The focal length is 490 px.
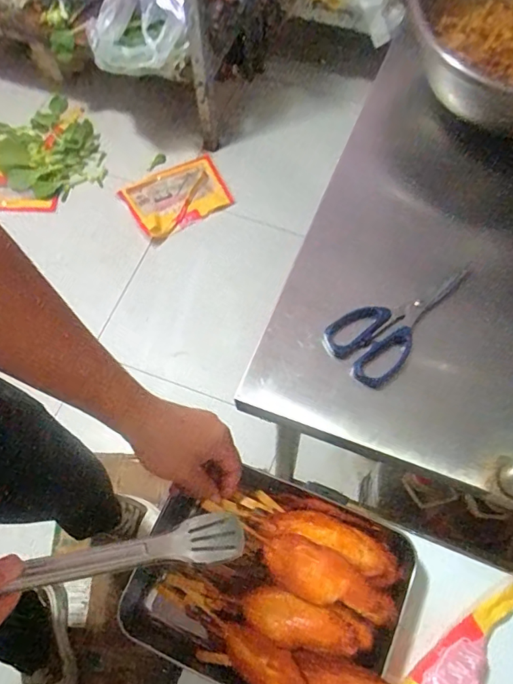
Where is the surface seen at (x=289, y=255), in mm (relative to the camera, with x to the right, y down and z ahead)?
(105, -248, 1582)

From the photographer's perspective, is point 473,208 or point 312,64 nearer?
point 473,208

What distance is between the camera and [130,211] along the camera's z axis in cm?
162.4

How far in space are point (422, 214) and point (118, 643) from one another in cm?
107.9

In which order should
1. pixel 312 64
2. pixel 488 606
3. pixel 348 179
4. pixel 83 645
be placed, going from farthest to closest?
pixel 312 64
pixel 83 645
pixel 348 179
pixel 488 606

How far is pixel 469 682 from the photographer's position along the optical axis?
15.79 inches

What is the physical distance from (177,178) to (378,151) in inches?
40.49

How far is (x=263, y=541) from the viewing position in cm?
43.0

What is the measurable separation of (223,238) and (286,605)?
1317mm

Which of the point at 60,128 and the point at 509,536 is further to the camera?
the point at 60,128

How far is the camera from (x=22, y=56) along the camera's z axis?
185.1 cm

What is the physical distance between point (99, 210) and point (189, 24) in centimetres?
57.8

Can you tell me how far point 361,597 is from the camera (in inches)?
16.19

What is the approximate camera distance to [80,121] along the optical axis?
6.180 ft

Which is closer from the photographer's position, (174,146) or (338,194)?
(338,194)

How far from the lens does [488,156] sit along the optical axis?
0.687m

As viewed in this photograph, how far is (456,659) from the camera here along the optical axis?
1.376 feet

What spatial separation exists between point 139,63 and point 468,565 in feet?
5.008

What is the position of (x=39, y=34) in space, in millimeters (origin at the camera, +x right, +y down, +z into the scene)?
(-700, -962, 1756)

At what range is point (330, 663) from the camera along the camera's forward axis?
1.297ft

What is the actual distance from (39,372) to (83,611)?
936 millimetres

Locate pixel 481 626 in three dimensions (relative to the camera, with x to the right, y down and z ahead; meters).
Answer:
(0.228, 0.291, 0.453)

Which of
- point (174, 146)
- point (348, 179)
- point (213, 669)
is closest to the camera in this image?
point (213, 669)
